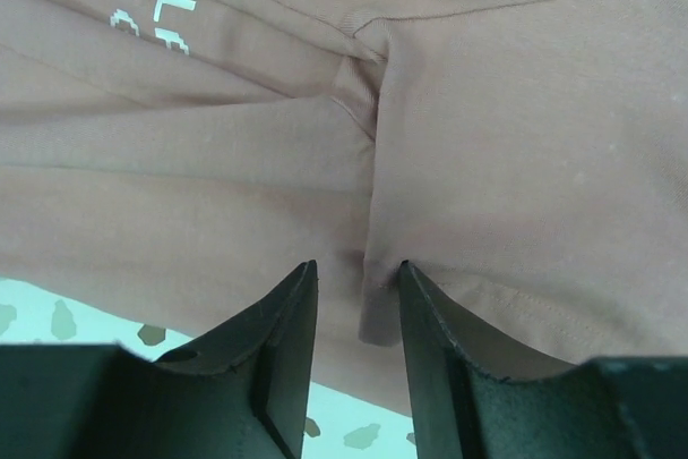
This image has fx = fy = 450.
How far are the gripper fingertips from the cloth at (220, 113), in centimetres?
Approximately 7.0cm.
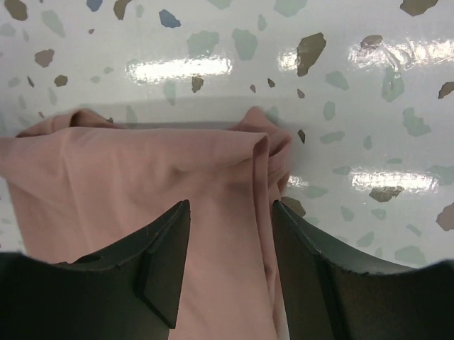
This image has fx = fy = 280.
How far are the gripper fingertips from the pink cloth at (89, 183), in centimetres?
Approximately 9.8cm.
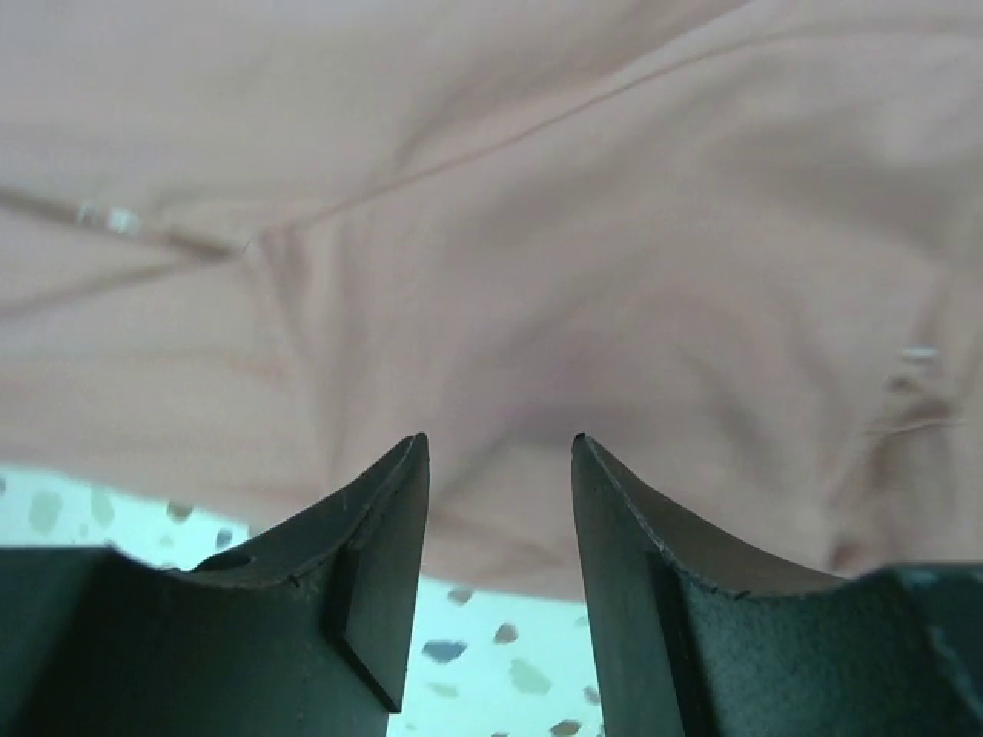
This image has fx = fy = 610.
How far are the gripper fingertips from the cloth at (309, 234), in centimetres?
Approximately 11.1cm.
